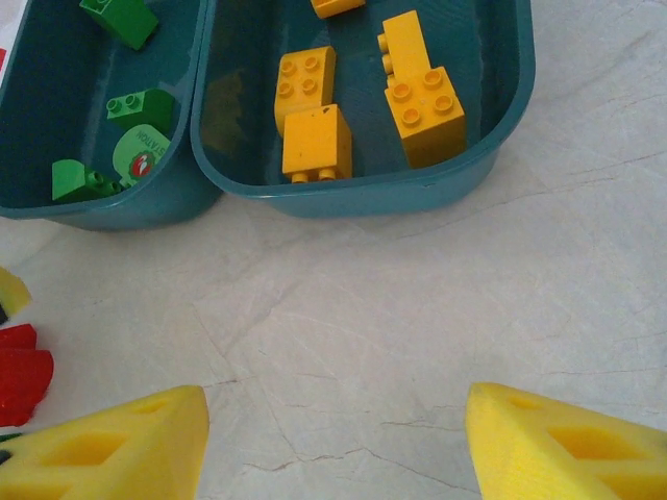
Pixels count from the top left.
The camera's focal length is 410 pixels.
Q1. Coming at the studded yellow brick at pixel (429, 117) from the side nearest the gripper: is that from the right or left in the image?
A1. Left

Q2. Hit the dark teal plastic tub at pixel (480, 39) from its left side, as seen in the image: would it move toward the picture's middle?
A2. No

